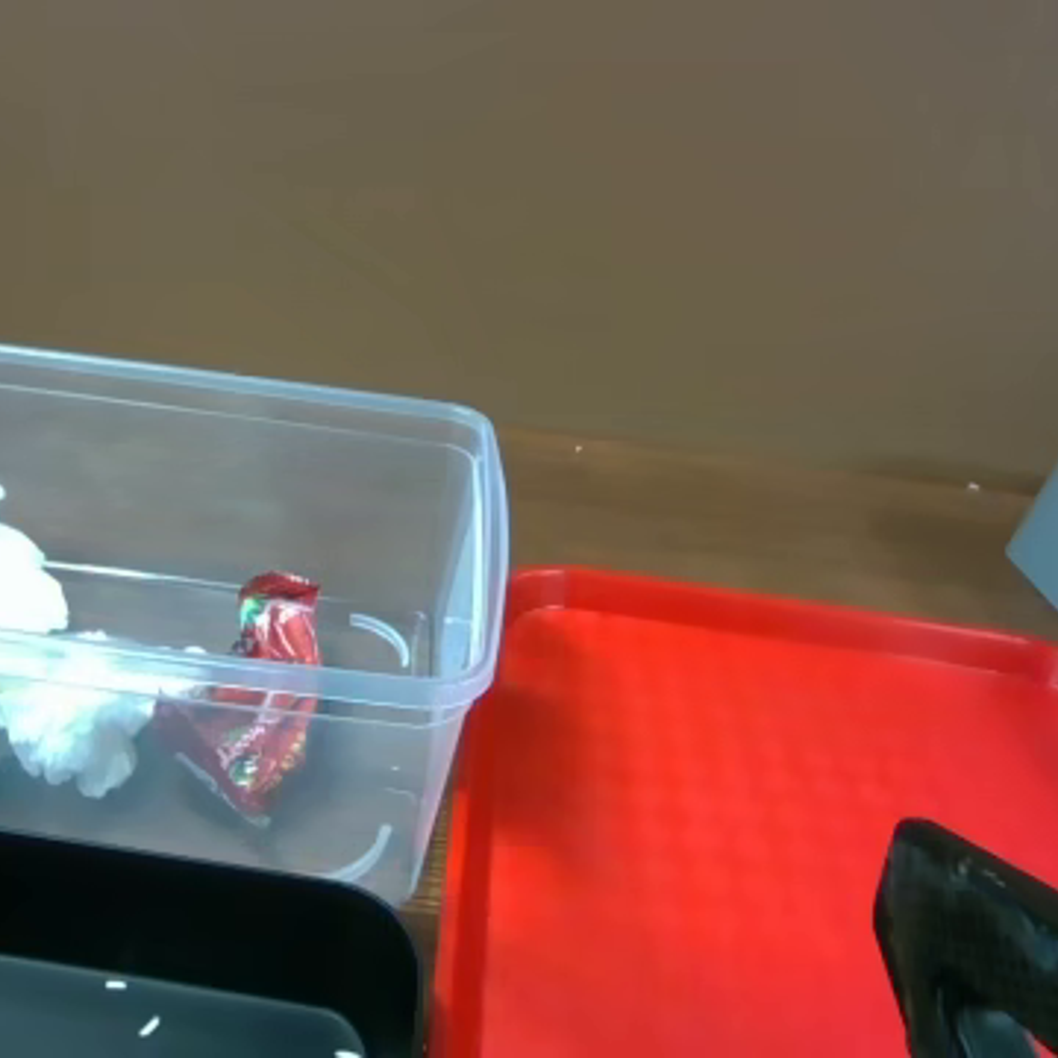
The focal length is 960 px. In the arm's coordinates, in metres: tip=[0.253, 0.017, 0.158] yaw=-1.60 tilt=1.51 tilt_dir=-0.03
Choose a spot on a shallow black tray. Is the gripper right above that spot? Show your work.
Shallow black tray: at (257, 956)
Where the gripper would land: below the picture
Error right in the picture ~ -0.027 m
Error up in the picture ~ 0.100 m
Picture right, in the arm's axes = (cos(yaw), sin(yaw)) = (cos(-1.60), sin(-1.60)) = (-0.029, -1.000)
Picture up, in the arm's axes = (-sin(yaw), cos(yaw)) = (1.000, -0.029)
Move = error right * picture right + error up * picture up = -0.027 * (-0.029, -1.000) + 0.100 * (1.000, -0.029) = (0.101, 0.024) m
New position = tip + move = (0.253, 0.017) + (0.101, 0.024) = (0.354, 0.041) m
Length of the move = sqrt(0.101**2 + 0.024**2) = 0.104 m
Lined up (within 0.02 m)? 0.104 >= 0.02, so no
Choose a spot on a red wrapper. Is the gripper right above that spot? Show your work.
Red wrapper: at (236, 736)
Where the gripper would land: below the picture
Error right in the picture ~ -0.039 m
Error up in the picture ~ 0.134 m
Picture right, in the arm's axes = (cos(yaw), sin(yaw)) = (cos(-1.60), sin(-1.60)) = (-0.029, -1.000)
Picture up, in the arm's axes = (-sin(yaw), cos(yaw)) = (1.000, -0.029)
Move = error right * picture right + error up * picture up = -0.039 * (-0.029, -1.000) + 0.134 * (1.000, -0.029) = (0.135, 0.035) m
New position = tip + move = (0.253, 0.017) + (0.135, 0.035) = (0.388, 0.052) m
Length of the move = sqrt(0.135**2 + 0.035**2) = 0.139 m
Lined up (within 0.02 m)? 0.139 >= 0.02, so no
